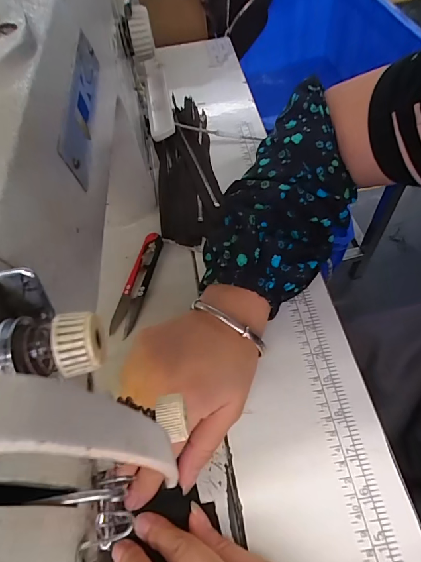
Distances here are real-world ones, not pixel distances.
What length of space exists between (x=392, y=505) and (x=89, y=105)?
30.2 centimetres

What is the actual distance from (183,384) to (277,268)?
0.355 feet

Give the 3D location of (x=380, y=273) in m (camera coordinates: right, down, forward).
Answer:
(0.517, -0.023, 1.128)

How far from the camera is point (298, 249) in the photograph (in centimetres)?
28.5

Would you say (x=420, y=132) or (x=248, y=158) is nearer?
(x=420, y=132)

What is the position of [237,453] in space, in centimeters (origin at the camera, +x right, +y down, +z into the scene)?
(1.9, 12.3, 26.5)

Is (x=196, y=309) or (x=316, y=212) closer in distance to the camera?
(x=196, y=309)

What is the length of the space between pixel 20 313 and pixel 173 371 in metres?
0.14

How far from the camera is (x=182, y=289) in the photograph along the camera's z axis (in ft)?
1.13

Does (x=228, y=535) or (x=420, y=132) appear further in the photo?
(x=420, y=132)

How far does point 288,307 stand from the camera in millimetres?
322

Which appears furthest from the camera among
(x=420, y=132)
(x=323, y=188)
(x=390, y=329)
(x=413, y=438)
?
(x=390, y=329)

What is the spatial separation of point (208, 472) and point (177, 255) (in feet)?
0.62

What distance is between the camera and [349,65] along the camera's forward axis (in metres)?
0.95

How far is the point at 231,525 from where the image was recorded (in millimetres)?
245

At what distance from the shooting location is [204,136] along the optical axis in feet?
1.40

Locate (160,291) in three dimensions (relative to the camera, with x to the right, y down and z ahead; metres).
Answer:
(-0.046, 0.009, 0.340)

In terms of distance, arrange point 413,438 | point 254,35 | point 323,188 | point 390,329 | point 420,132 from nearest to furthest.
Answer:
point 420,132 → point 323,188 → point 413,438 → point 390,329 → point 254,35

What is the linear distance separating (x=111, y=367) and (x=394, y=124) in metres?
0.30

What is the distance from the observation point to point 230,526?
9.61 inches

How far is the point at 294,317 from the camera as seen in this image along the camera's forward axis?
31.8 centimetres

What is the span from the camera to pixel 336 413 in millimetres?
275

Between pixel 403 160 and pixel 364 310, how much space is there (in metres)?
0.91
